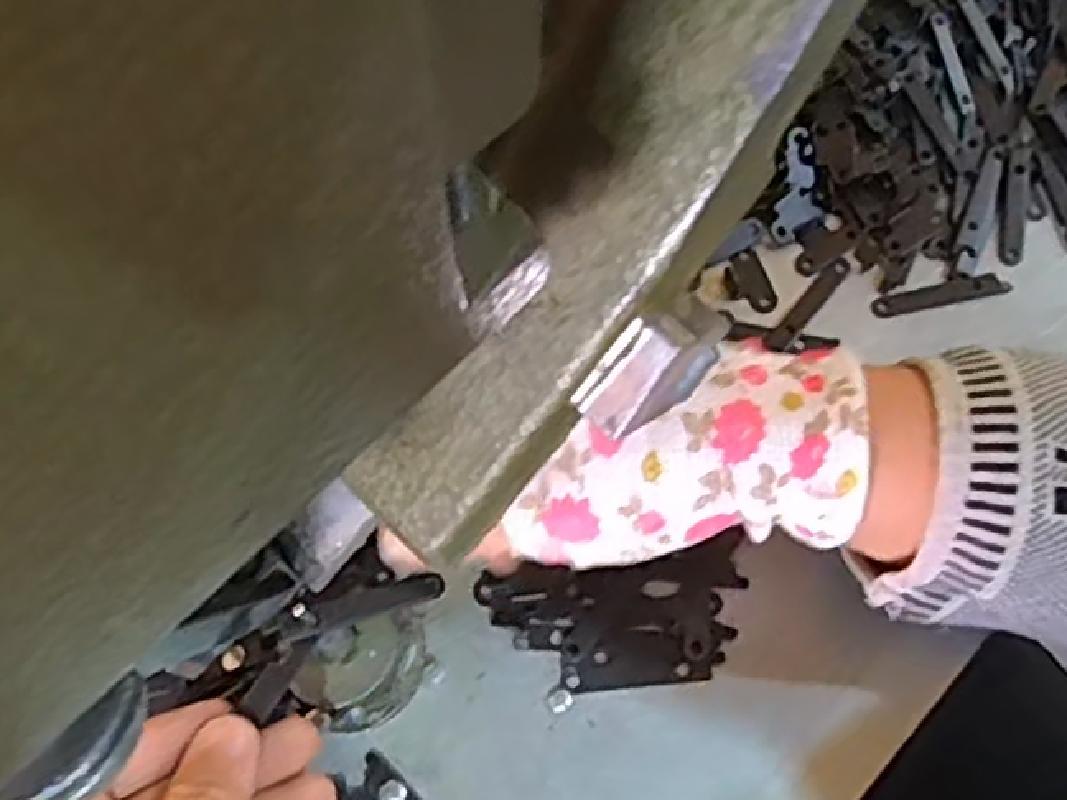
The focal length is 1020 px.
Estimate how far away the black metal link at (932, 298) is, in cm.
39.0
